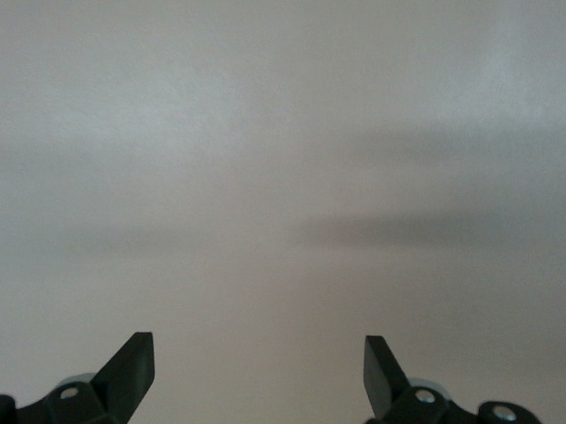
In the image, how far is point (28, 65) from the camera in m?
0.372

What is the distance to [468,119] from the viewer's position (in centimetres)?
36.0

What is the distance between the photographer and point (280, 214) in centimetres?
39.3

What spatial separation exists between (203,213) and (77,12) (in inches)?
9.35

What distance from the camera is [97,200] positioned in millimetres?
402

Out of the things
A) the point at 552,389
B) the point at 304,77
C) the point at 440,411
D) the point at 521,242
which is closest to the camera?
the point at 440,411

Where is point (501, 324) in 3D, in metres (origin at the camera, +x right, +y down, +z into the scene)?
(0.251, 0.130, 0.407)

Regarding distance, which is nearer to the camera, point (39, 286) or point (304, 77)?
point (304, 77)

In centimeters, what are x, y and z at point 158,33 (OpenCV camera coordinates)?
(-12.4, -17.9, 35.8)

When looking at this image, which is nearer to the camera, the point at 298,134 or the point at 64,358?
the point at 298,134

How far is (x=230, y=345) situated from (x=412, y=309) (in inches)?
8.63

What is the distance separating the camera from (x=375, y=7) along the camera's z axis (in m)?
0.342

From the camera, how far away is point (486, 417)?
9.5cm

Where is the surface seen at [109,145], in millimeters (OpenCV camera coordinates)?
(-188, -72, 387)

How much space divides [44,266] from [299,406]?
35.6cm

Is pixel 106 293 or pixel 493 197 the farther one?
pixel 106 293

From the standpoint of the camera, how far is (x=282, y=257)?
1.325 ft

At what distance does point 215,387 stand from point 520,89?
0.478m

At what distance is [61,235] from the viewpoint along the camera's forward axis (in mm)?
414

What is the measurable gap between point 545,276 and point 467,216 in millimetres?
114

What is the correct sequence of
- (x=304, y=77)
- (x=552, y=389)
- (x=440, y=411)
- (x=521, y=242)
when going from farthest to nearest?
1. (x=552, y=389)
2. (x=521, y=242)
3. (x=304, y=77)
4. (x=440, y=411)

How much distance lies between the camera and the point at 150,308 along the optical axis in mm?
429

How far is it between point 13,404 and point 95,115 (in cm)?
34.2
